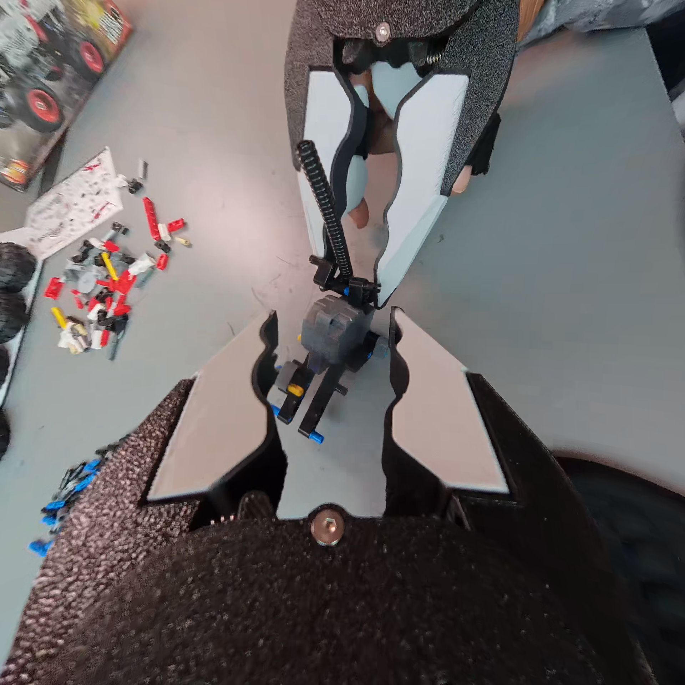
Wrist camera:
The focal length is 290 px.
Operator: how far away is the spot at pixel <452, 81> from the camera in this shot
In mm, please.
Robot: The spot at pixel <452, 81> has a depth from the camera of 111 millimetres.
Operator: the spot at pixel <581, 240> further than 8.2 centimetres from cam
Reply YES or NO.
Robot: YES
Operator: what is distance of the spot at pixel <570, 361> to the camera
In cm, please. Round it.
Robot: The spot at pixel <570, 361> appears at a camera distance of 16 centimetres.
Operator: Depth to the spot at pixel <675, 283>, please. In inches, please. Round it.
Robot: Looking through the camera, the spot at pixel <675, 283> is about 6 inches away.
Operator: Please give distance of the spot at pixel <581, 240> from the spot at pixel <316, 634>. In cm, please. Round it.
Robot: Measured in 3D, the distance from the spot at pixel <581, 240> to the spot at pixel <316, 634> is 22 centimetres.
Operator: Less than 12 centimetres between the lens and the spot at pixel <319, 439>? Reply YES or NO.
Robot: NO
